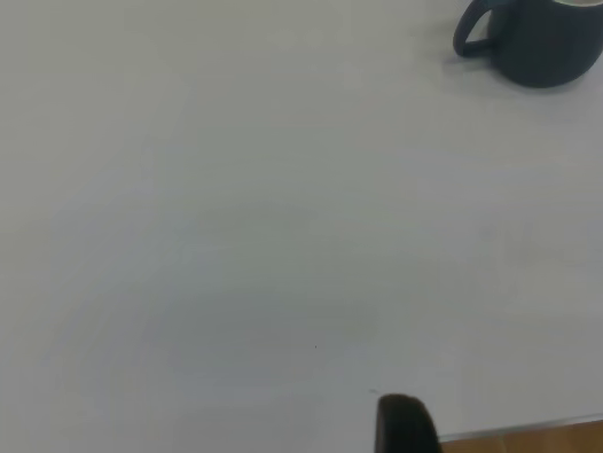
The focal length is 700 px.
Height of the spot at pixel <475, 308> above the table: 0 inches
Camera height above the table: 18 inches
